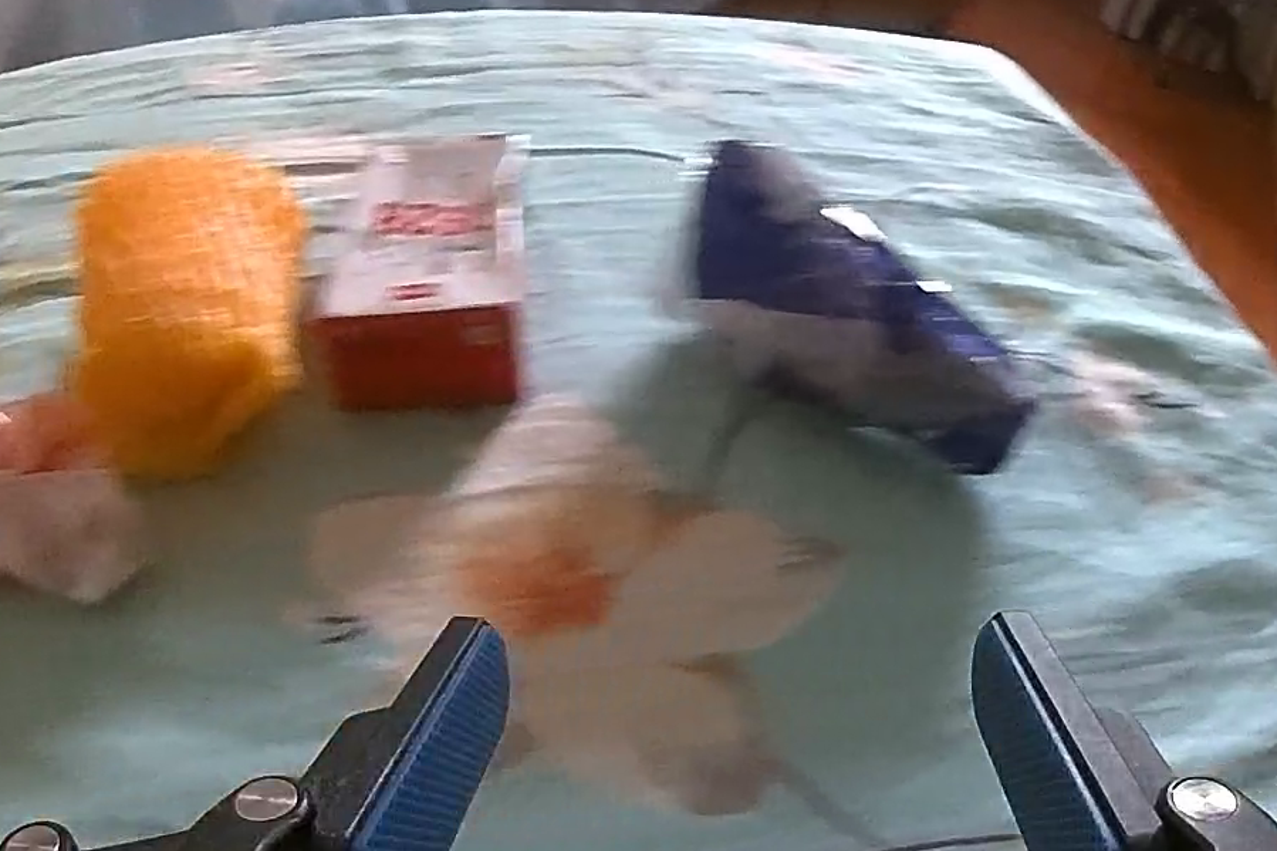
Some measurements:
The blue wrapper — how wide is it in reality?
It measures about 4.3cm.

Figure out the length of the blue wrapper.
About 9.2cm.

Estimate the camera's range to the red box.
Around 19.0cm.

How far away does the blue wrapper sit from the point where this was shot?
Close to 19.7cm.

